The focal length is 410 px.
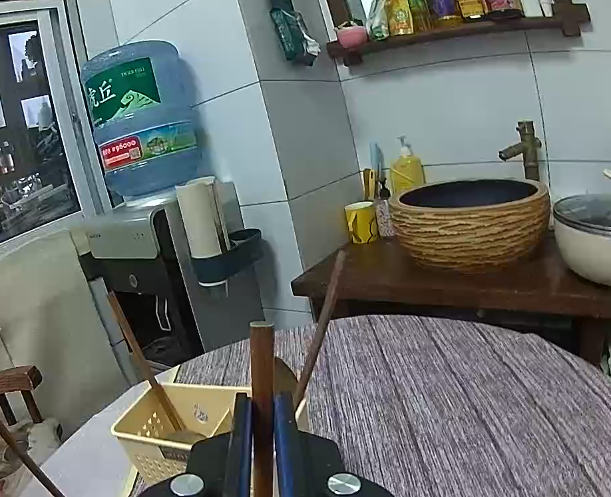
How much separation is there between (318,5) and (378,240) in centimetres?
76.1

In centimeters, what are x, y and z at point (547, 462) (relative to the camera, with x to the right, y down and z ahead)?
(25.2, 20.1, 31.8)

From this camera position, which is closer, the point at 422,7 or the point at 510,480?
the point at 510,480

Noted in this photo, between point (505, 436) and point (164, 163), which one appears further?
point (164, 163)

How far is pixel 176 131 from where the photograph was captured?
0.924 meters

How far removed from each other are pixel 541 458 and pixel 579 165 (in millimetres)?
887

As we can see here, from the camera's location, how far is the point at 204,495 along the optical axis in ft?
0.212

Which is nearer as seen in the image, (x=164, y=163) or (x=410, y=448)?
(x=410, y=448)

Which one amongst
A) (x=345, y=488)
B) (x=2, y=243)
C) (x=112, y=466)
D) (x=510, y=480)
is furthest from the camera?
(x=2, y=243)

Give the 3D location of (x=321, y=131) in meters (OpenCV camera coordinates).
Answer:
(0.050, -0.326, 1.112)

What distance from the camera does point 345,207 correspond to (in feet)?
3.914

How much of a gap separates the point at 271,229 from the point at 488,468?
0.800 metres

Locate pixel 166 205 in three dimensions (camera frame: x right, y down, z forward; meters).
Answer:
(-0.304, -0.100, 0.865)

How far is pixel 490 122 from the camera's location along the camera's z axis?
3.342ft

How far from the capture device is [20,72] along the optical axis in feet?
2.973

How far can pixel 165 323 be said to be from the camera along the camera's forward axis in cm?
97.9

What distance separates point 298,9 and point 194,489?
1234 mm

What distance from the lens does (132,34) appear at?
105.9cm

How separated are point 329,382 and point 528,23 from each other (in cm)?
95.7

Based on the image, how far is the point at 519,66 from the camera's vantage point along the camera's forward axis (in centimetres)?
91.5

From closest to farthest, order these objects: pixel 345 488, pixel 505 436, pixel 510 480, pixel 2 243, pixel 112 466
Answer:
1. pixel 345 488
2. pixel 510 480
3. pixel 505 436
4. pixel 112 466
5. pixel 2 243

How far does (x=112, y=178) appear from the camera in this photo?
940mm

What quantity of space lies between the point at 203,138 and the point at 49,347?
2.300 ft
